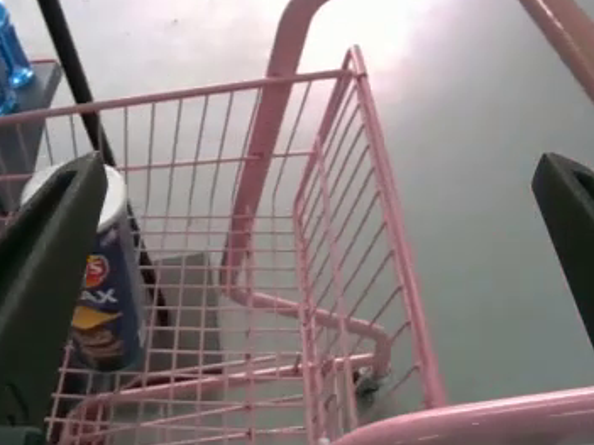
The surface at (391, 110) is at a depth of 1.67 m.
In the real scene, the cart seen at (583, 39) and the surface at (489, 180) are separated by 1.26 m, point to point.
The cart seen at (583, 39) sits 0.29 m from the camera.
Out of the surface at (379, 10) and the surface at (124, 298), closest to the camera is the surface at (124, 298).
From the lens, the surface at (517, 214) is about 1.42 m away.
